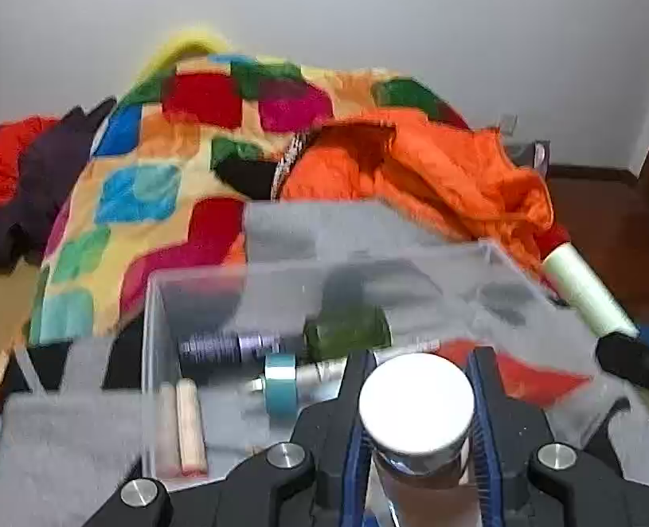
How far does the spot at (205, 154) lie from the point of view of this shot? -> 77.3 cm or so.
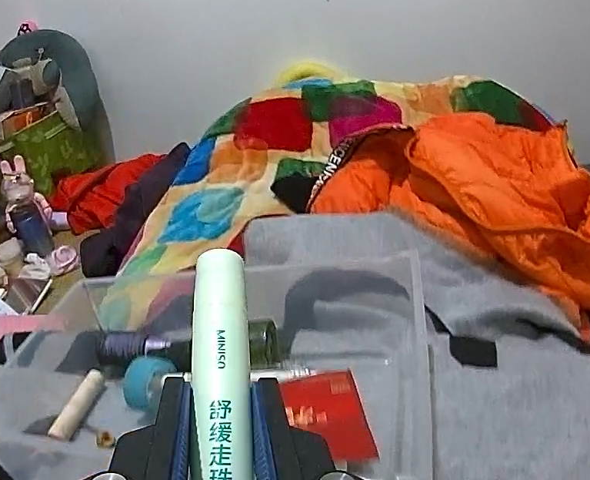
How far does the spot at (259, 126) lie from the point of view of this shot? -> 89.4 cm or so.
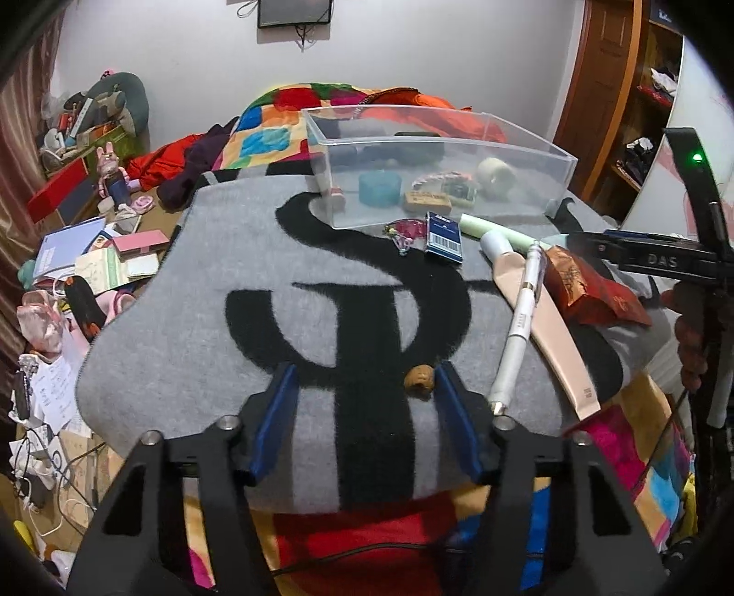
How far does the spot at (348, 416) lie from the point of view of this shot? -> 11.2 cm or so.
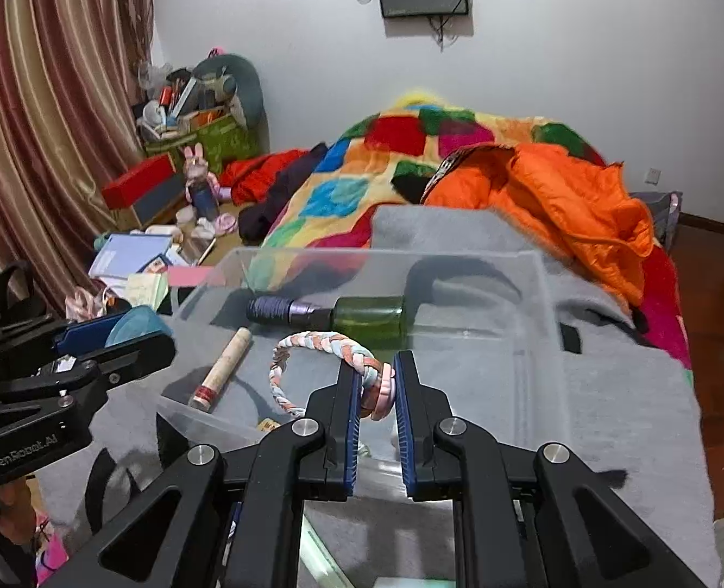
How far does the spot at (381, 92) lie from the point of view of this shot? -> 147.7 cm or so.
